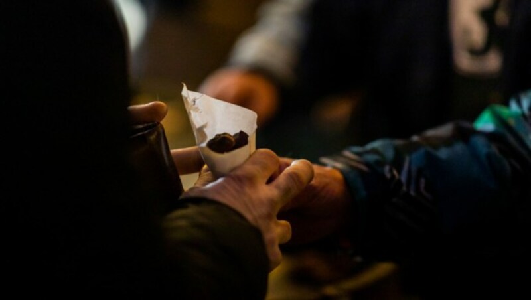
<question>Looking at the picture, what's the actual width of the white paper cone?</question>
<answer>I'd estimate 0.08 metres.</answer>
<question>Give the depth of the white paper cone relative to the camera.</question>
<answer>1.22 metres, roughly.</answer>
